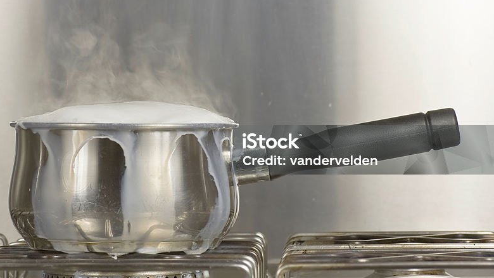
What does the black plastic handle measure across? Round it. around 3 centimeters
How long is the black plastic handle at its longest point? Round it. around 15 centimeters
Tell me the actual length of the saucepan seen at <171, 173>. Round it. around 28 centimeters
